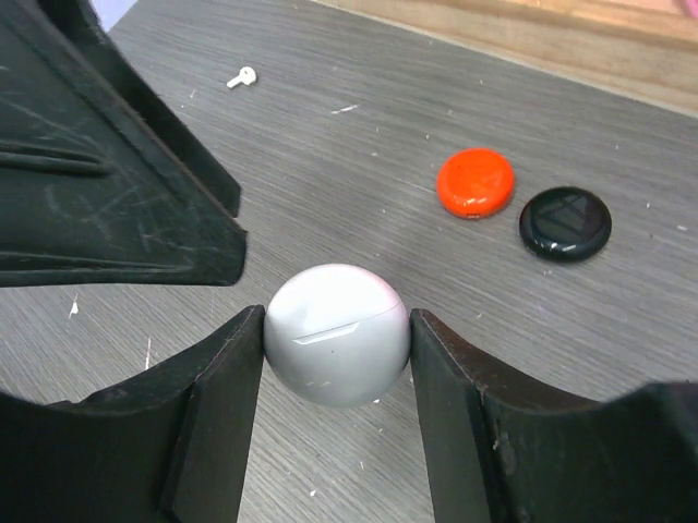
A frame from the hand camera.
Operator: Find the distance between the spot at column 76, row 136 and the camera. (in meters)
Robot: 0.082 m or so.
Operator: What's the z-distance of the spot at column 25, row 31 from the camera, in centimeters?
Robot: Around 7.2 cm.
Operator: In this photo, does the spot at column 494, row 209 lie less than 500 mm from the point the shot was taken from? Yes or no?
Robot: Yes
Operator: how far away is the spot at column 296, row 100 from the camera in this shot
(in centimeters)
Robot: Close to 39.1 cm.
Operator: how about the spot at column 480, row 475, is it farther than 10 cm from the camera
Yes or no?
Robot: No
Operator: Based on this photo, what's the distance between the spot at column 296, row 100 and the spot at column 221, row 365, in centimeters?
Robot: Roughly 34.1 cm in a straight line.
